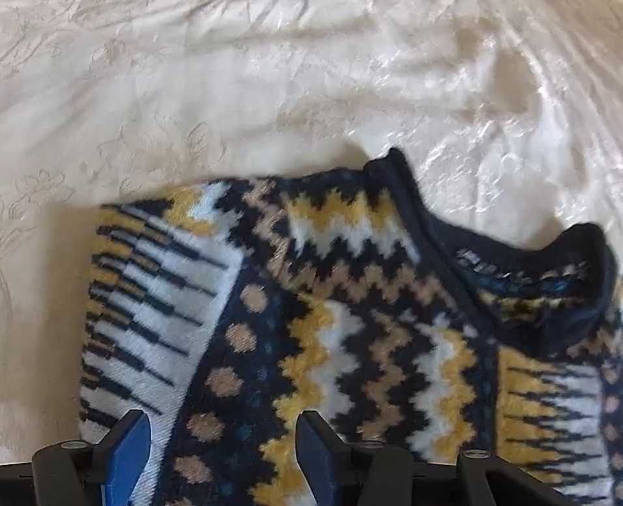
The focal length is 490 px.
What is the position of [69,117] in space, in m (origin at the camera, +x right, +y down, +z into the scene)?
(-0.128, -0.078, 0.235)

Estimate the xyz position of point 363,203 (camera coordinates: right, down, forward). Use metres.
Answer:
(0.027, -0.026, 0.252)

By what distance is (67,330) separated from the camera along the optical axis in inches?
6.86

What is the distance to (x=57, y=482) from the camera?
73 mm

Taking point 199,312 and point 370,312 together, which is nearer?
point 199,312

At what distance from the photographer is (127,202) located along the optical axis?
0.706 feet

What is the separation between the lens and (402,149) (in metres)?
0.300

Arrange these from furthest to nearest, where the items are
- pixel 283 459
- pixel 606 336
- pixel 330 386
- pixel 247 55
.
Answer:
pixel 247 55 > pixel 606 336 > pixel 330 386 > pixel 283 459

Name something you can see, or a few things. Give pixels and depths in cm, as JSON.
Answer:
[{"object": "rolled navy collar", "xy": [550, 294], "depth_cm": 27.4}, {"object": "sweater", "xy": [361, 346], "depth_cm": 20.7}, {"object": "bed", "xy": [34, 104], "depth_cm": 23.4}]

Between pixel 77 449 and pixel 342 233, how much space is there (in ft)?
0.566

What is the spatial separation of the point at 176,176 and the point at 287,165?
0.199ft

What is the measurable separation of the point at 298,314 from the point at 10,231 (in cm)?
13.4

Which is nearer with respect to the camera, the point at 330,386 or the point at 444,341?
the point at 330,386

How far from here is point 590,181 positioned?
14.65 inches

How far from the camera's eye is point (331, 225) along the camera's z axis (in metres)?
0.241

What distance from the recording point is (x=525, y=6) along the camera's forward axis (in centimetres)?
67.0

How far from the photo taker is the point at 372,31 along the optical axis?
0.396 metres

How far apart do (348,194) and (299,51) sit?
0.140 m
